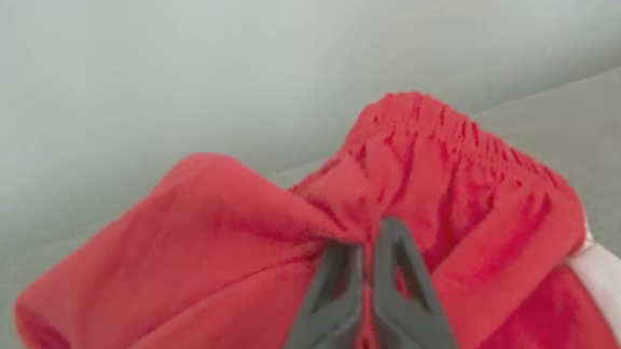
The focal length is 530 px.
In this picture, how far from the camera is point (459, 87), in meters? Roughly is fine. 0.46
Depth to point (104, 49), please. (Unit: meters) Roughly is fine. 0.35
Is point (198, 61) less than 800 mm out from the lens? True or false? True.
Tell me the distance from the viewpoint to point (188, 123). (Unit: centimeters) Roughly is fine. 41
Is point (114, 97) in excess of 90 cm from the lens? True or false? False.
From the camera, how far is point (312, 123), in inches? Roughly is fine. 18
